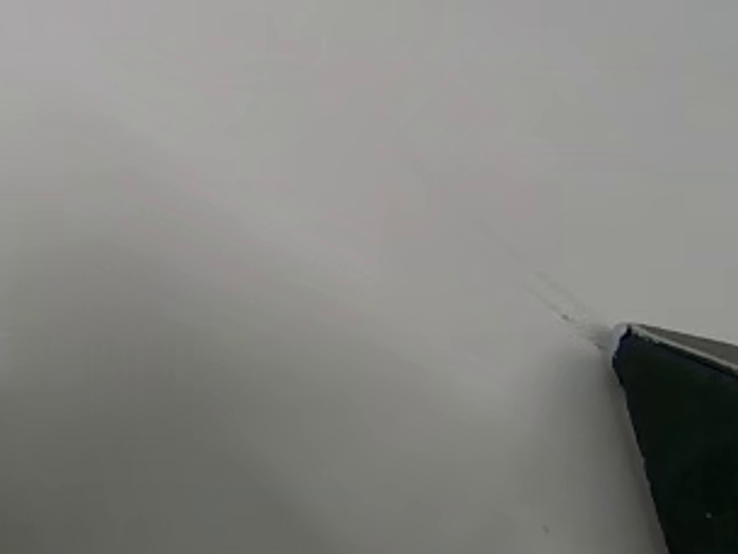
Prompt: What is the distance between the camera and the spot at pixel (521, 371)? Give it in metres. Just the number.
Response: 0.109

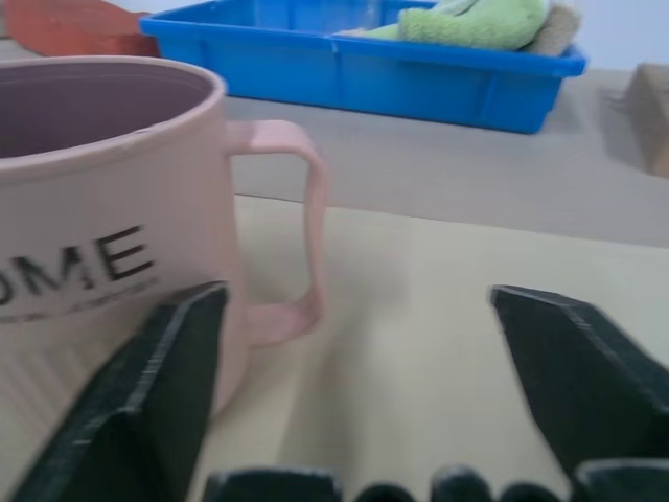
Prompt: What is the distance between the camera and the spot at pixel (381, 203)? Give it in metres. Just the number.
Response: 0.246

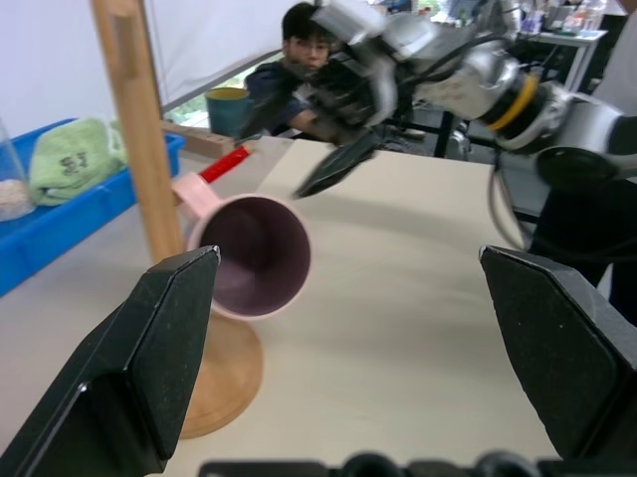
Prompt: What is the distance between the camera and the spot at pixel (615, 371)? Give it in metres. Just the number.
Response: 0.060

